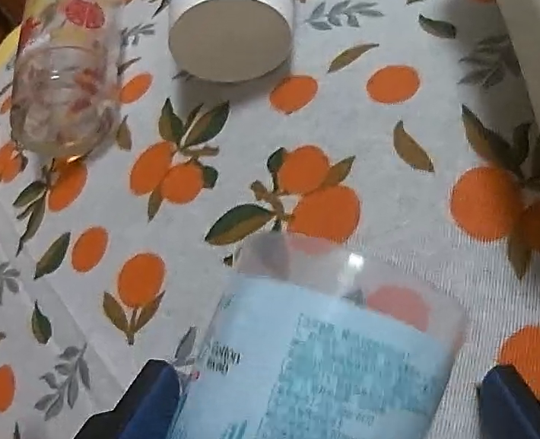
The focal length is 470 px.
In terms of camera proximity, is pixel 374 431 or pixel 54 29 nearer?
pixel 374 431

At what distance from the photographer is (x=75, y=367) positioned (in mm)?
167

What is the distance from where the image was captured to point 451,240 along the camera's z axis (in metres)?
0.14

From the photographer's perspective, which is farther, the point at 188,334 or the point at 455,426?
the point at 188,334

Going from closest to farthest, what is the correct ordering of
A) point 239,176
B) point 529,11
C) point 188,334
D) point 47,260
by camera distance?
point 529,11, point 188,334, point 239,176, point 47,260

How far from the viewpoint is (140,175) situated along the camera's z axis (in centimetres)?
20.3

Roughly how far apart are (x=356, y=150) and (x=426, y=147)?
0.083 ft

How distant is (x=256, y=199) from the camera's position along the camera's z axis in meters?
0.17

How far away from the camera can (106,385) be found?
158 mm

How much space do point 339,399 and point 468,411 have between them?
0.06 m

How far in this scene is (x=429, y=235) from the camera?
0.14 meters

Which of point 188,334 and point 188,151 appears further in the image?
point 188,151

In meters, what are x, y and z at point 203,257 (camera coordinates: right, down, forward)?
(-0.024, 0.014, 0.168)

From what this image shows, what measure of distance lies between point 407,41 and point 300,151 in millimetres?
69

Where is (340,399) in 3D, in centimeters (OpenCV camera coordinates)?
(1.2, 3.1, 7.5)

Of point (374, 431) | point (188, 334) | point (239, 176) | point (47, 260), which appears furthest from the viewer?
point (47, 260)

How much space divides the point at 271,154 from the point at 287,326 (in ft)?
0.35

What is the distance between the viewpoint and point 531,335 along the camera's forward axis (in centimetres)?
11.3

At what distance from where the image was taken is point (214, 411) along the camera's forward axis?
8.4 centimetres

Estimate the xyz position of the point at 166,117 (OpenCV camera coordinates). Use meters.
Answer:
(-0.049, -0.048, 0.216)

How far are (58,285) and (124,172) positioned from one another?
0.06m

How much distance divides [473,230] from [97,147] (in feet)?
0.59

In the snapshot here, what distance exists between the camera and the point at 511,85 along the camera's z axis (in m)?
0.15
